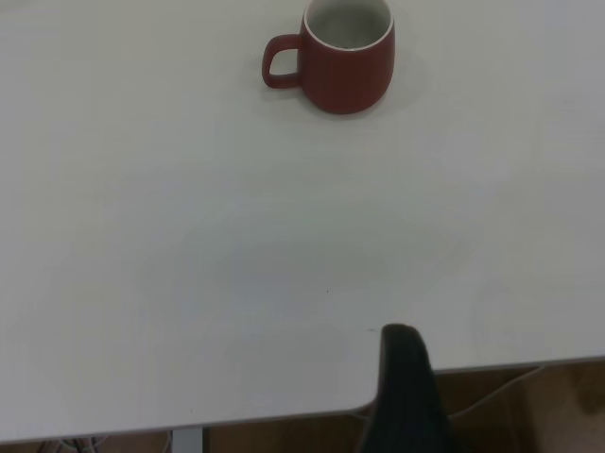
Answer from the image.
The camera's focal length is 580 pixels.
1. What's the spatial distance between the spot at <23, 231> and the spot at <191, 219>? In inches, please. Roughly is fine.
That's roughly 6 in.
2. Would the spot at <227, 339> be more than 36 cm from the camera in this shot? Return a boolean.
True
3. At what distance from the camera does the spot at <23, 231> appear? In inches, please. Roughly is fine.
The depth is 20 in.
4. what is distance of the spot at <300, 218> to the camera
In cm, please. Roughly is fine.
About 51 cm.
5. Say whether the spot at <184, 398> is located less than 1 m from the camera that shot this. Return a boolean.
True
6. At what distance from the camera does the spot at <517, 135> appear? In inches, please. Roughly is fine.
The camera is 22 in from the spot at <517, 135>.
